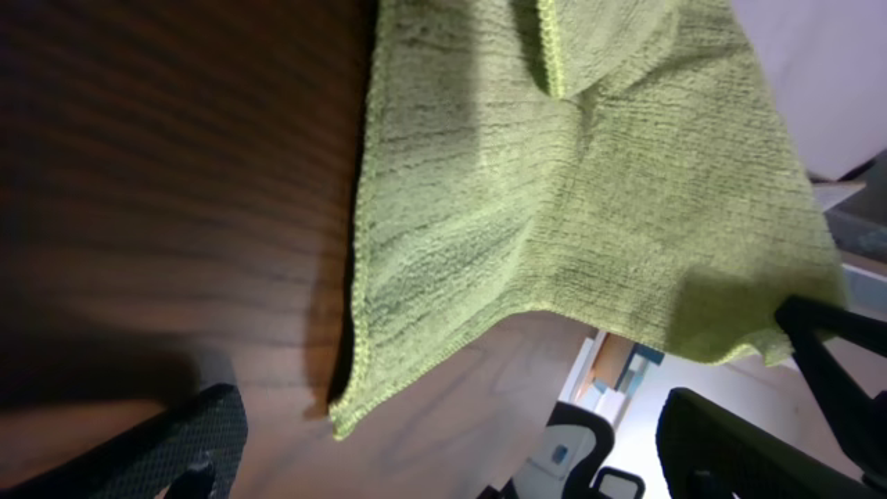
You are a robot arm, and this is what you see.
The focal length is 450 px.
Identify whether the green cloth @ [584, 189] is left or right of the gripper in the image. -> right
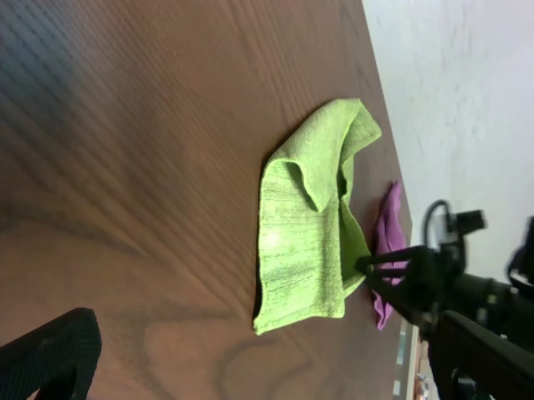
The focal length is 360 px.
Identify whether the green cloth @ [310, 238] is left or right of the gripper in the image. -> right
